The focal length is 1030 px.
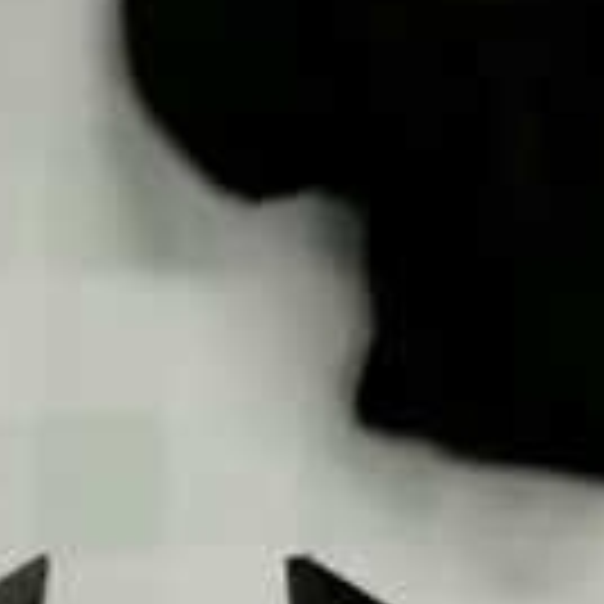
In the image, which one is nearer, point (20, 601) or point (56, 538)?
point (20, 601)

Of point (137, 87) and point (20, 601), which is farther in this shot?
point (137, 87)

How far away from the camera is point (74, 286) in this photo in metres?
0.311

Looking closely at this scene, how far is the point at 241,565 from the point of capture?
30.9 cm

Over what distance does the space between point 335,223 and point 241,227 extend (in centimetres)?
2.8

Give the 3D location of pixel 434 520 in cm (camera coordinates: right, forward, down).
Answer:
(4.0, 31.6, 6.6)

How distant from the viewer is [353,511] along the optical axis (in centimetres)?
31.4

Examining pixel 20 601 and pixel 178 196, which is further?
pixel 178 196

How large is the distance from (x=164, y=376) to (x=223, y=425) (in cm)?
2.3

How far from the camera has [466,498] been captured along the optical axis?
1.040 feet

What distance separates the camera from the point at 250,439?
31.3cm

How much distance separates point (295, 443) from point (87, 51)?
13.5cm

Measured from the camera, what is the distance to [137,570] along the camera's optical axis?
30.7 cm

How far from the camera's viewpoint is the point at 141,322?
31.3cm

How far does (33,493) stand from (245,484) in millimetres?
65

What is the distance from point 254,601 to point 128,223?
121mm

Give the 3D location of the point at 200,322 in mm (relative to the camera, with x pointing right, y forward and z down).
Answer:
(-31, 314, 6)

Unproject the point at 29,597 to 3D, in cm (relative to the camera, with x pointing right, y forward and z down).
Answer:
(-4.5, 16.3, 4.9)

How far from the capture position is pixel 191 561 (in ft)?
1.014

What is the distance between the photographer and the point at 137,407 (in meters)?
0.311

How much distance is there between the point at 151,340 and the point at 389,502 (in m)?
0.087
